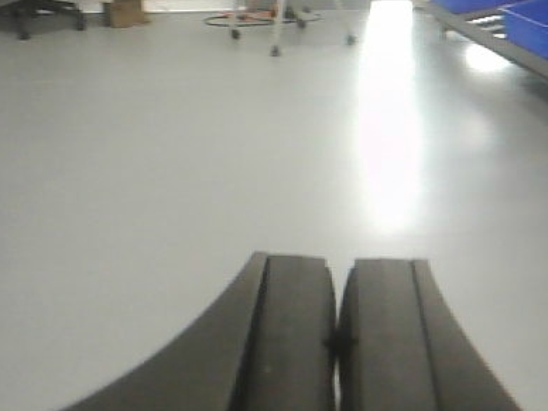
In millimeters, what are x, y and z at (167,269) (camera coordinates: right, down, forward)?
(-272, 161, 1844)

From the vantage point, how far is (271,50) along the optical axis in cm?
373.5

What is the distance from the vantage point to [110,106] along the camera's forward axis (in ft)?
9.865

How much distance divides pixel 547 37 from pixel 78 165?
1.916 m

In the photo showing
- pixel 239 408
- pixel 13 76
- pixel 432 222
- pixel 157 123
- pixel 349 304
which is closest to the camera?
pixel 239 408

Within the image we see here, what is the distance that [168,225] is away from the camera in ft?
6.725

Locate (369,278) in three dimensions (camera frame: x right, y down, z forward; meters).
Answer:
(0.015, 0.011, 0.107)

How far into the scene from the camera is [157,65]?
3.569 metres

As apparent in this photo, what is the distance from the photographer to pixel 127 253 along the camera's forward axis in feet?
6.294

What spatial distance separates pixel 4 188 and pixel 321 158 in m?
1.038

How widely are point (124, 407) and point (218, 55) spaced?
3.753 metres

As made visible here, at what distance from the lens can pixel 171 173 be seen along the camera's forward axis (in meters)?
2.383

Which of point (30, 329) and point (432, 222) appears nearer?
point (30, 329)

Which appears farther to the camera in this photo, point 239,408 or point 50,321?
point 50,321

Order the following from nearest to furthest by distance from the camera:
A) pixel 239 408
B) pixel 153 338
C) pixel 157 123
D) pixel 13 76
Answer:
pixel 239 408
pixel 153 338
pixel 157 123
pixel 13 76

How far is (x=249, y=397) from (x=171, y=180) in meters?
2.275

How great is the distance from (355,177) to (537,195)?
22.72 inches

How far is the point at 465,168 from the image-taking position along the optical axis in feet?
7.704

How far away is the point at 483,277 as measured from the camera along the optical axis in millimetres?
1749

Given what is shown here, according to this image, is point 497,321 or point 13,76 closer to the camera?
point 497,321

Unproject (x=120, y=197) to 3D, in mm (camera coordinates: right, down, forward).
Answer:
(-476, -29, 2224)

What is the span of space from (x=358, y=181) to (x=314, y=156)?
25.6 centimetres

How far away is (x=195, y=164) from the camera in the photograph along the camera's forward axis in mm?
2440
